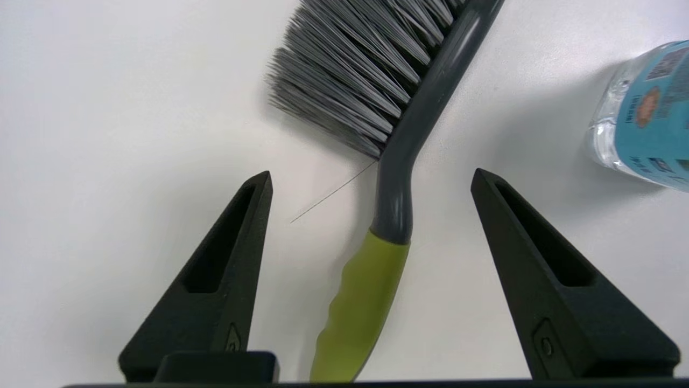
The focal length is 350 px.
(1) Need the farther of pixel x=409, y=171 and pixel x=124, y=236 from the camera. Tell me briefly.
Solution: Looks like pixel x=124, y=236.
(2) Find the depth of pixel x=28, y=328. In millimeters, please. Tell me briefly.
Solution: I'd say 245 mm.
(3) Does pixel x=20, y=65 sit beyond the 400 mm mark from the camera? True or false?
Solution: False.
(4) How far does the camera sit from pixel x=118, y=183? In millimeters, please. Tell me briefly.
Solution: The depth is 218 mm.
